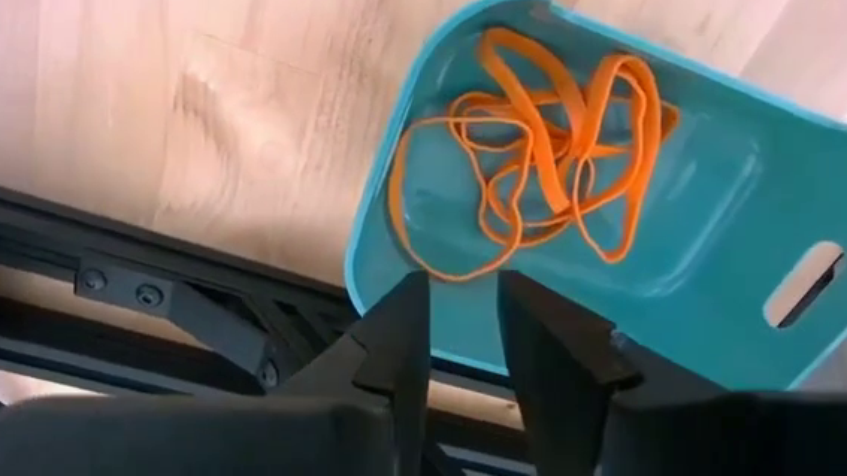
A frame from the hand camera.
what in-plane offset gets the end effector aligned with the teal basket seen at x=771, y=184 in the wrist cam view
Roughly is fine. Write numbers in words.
Five inches right, zero inches up.
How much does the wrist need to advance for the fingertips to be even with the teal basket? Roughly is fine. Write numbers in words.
Three inches.
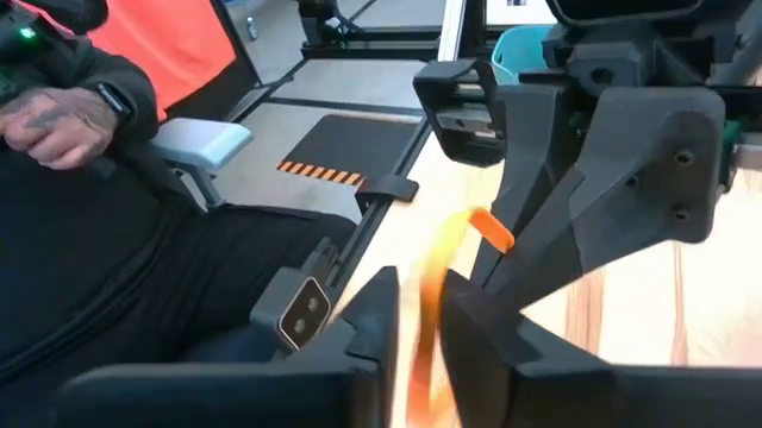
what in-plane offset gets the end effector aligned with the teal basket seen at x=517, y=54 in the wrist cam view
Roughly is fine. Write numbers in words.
Six inches right, three inches up.
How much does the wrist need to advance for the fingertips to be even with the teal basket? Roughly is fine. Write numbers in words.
Fifteen inches.
